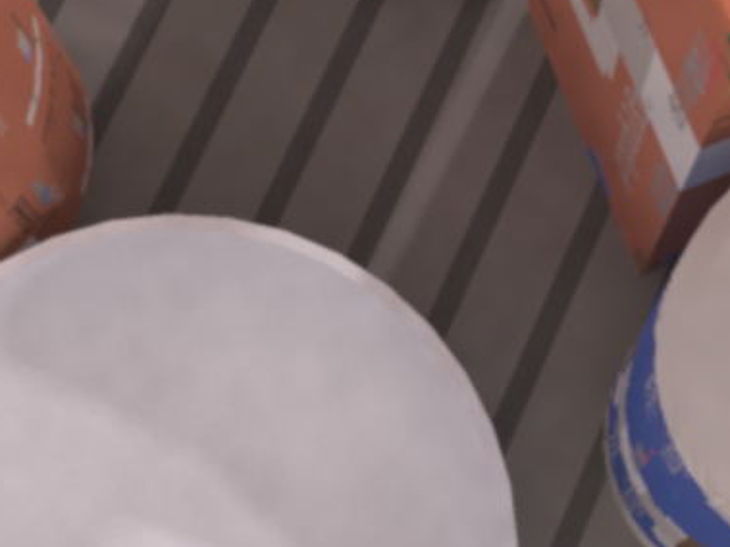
Operator: Distance of the bowl near [166, 507] from the lens? A rough figure will do.
Robot: About 0.45 m
Operator: depth from camera for the spot at [393, 62]
A rough figure will do.
Robot: About 0.47 m
Operator: How long would a straight line from the bowl near [166, 507] to the spot at [232, 97] be? A rough figure will do.
Robot: About 0.09 m
Operator: Could you check if the spot at [37, 361] is closer to the camera than 1 m? Write 1 for yes and 0 for no.
Robot: 1
Operator: What distance separates the spot at [52, 160] from the camera? A rough figure will do.
Robot: About 0.42 m
Operator: For this image, is the spot at [232, 97] less than 0.2 m away from the camera? Write 1 for yes and 0 for no.
Robot: 0
